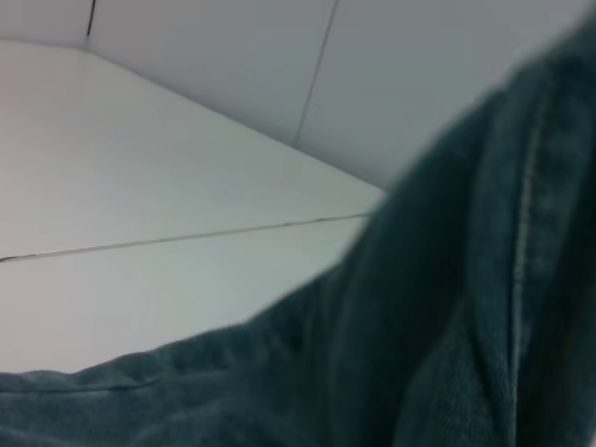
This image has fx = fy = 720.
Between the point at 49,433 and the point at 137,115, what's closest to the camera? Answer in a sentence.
The point at 49,433 is in front.
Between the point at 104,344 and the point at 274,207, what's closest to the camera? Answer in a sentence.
The point at 104,344 is in front.
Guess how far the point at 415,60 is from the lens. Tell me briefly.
0.754 m, roughly.
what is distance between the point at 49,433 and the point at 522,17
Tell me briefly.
Around 0.588 m.
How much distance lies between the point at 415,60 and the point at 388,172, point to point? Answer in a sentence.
I'd say 0.120 m.
